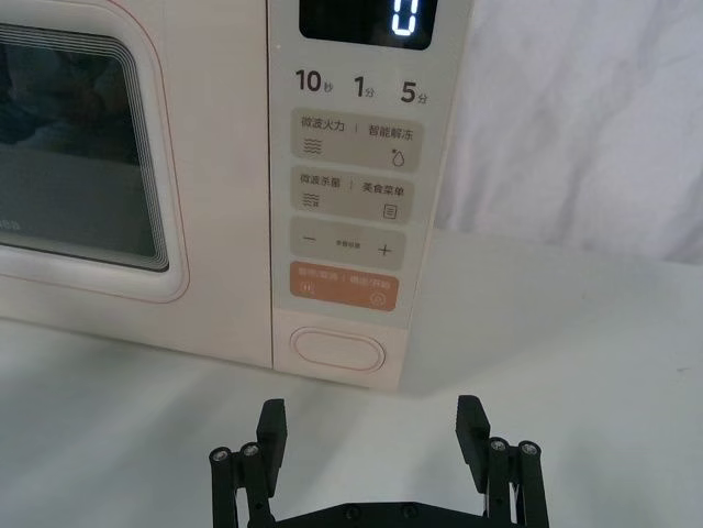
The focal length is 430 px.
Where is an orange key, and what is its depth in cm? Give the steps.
Location: (346, 286)
Opposite edges: (290, 277), (396, 295)
Apparent size = √((396 - 290)² + (295 - 277)²) = 108 px
Real size ≈ 5.9 cm
Distance from the camera = focal length · real size / apparent size = 430 · 5.9 / 108 = 23.5 cm
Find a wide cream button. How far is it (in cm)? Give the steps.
Location: (338, 350)
Opposite edges: (291, 341), (383, 358)
Apparent size = √((383 - 291)² + (358 - 341)²) = 94 px
Real size ≈ 5.7 cm
Distance from the camera = focal length · real size / apparent size = 430 · 5.7 / 94 = 26.1 cm
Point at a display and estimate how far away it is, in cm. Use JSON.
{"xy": [368, 20], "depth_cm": 16.7}
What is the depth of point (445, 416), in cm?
28.0
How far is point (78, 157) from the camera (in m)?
0.228
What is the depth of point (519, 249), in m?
0.492
